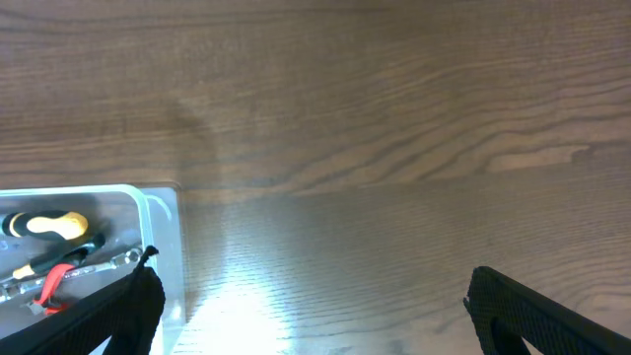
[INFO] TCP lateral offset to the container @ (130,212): left by 8in
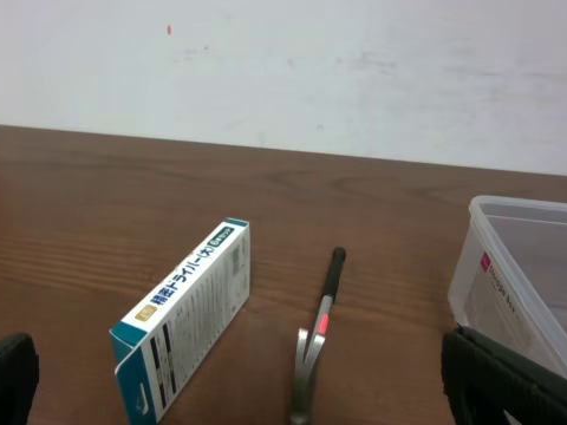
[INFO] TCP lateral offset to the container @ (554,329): right by 6in
